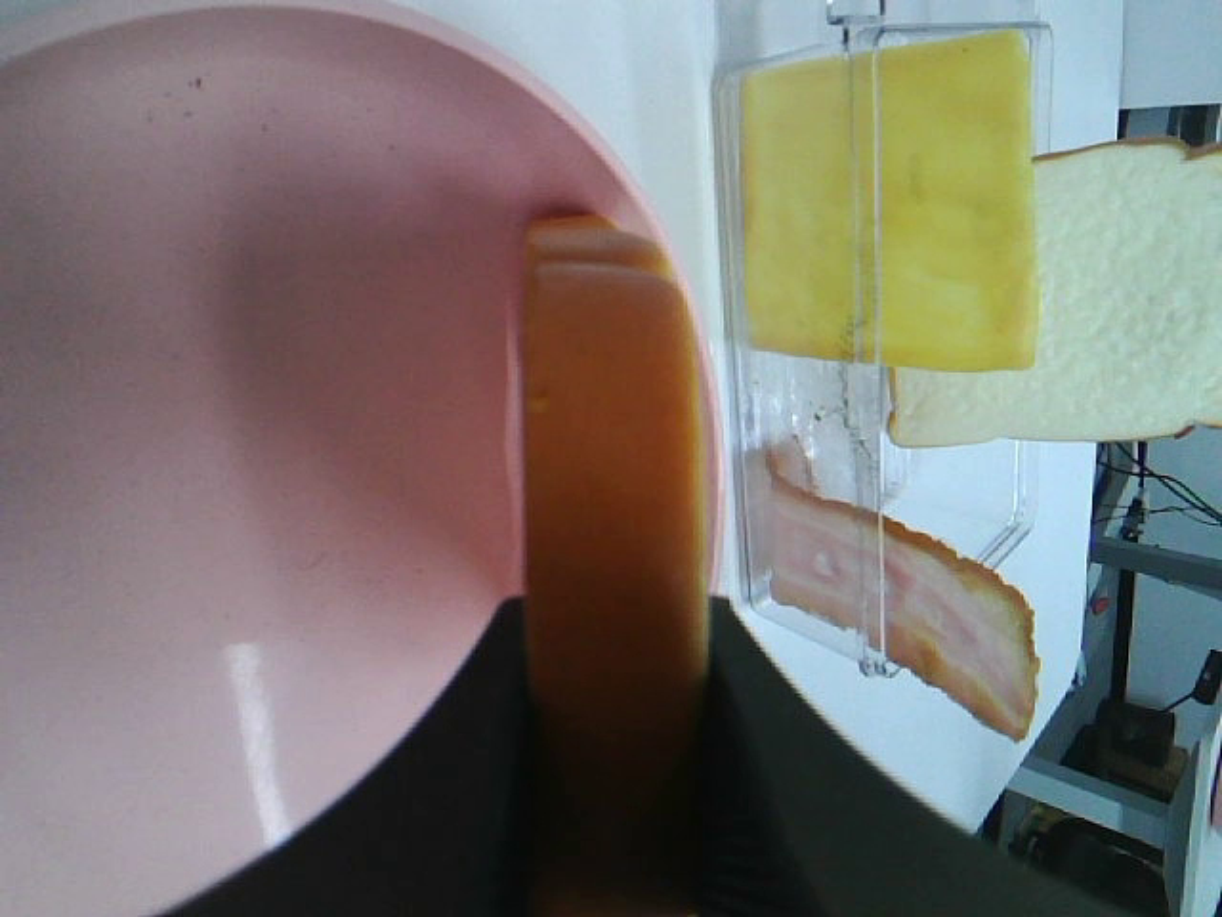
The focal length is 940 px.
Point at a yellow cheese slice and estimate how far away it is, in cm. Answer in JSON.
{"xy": [957, 287], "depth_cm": 23.6}
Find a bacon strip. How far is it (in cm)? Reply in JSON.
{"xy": [957, 621], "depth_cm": 25.4}
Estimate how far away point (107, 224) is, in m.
0.15
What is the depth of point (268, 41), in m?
0.14
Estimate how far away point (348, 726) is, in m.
0.20
